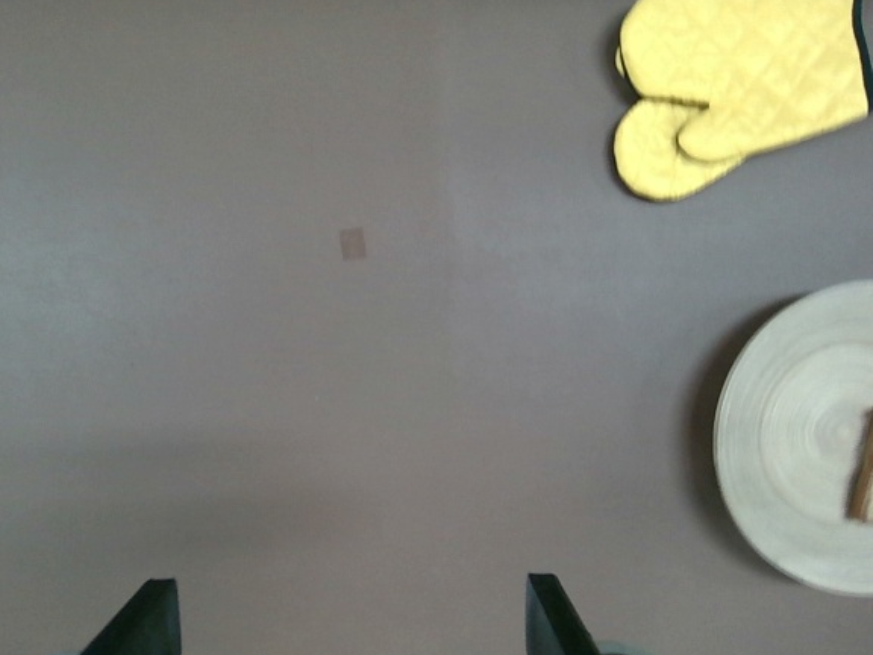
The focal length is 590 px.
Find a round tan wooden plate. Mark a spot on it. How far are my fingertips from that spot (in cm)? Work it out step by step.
Where the fingertips would meet: at (355, 588), depth ≈ 16.4 cm
Round tan wooden plate: at (797, 396), depth ≈ 57.2 cm
Forward = object depth - fingertip depth = 57.2 - 16.4 = 40.8 cm
Right of the fingertips ≈ 40.8 cm
Down from the fingertips ≈ -3.2 cm
Distance = √(forward² + right² + down²) = √(40.8² + 40.8² + (-3.2)²) = 57.8 cm
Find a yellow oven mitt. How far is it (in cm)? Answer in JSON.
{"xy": [773, 67], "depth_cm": 55.1}
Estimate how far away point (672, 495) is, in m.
0.597
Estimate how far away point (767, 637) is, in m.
0.605
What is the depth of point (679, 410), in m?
0.592
